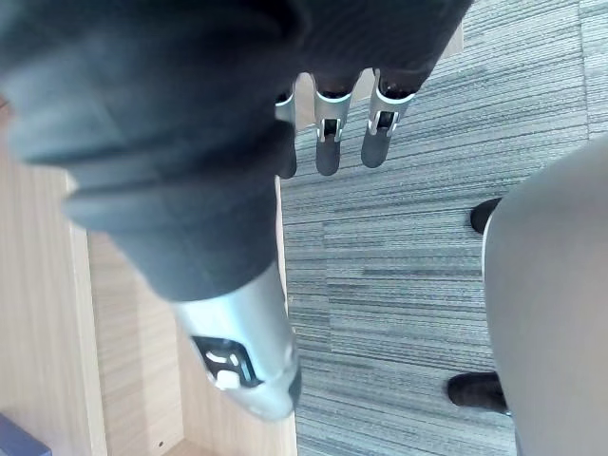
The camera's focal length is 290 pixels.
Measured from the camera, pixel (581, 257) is 115 mm away.
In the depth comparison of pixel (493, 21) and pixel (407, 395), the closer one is pixel (493, 21).
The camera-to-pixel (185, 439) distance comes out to 834 mm.
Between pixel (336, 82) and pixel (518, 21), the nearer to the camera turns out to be pixel (336, 82).
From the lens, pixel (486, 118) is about 508 mm away.
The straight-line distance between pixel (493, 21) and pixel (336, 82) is 599 mm.
